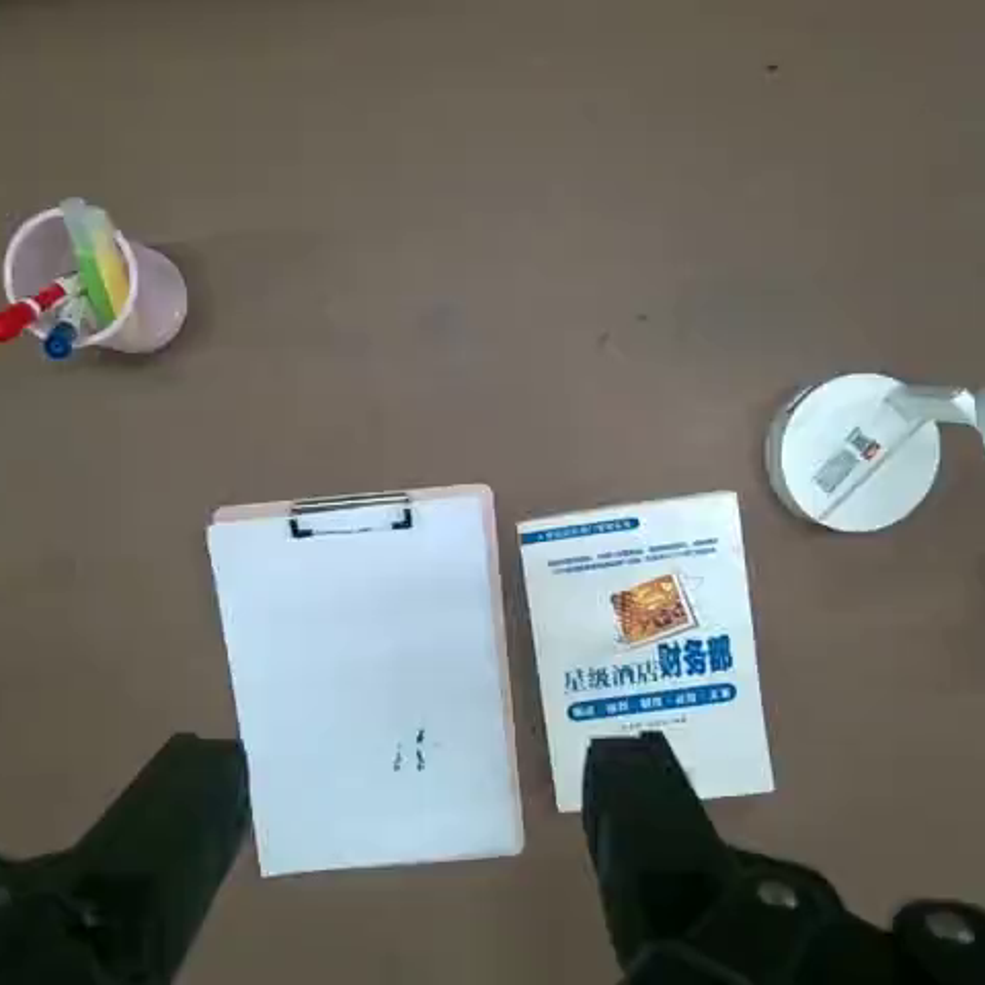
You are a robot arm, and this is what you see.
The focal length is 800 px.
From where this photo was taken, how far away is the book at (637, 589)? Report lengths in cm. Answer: 61.4 cm
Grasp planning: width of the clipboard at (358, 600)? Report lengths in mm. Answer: 222 mm
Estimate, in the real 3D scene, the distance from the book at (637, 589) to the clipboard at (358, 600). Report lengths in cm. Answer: 21.9 cm
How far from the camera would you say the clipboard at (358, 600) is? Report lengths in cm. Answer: 63.0 cm
